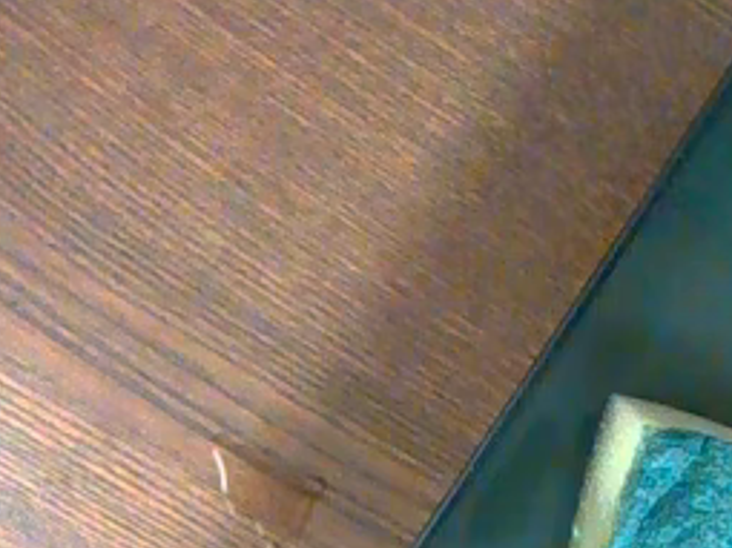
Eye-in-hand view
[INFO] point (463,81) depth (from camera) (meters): 0.25
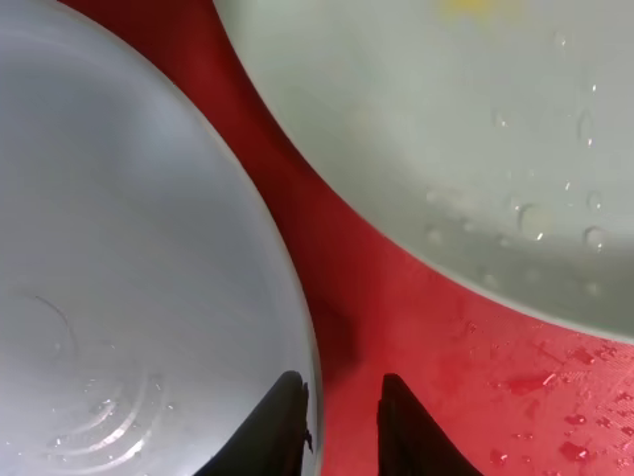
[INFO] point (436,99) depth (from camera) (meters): 0.09
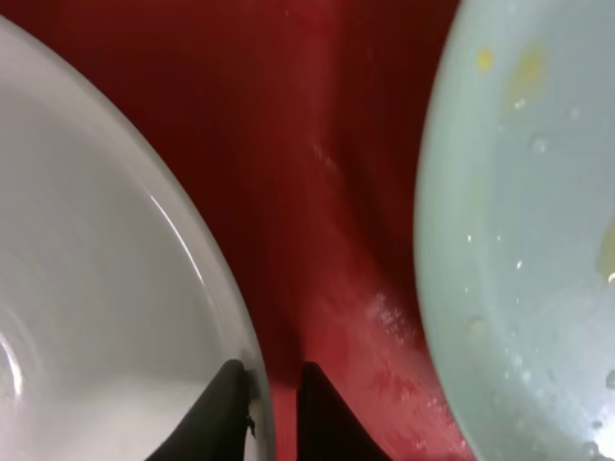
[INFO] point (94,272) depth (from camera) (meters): 0.10
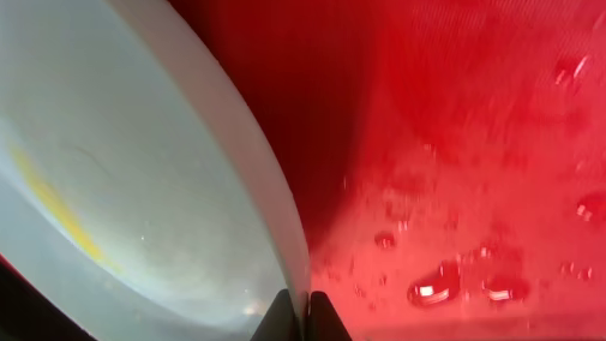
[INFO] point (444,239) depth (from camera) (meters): 0.10
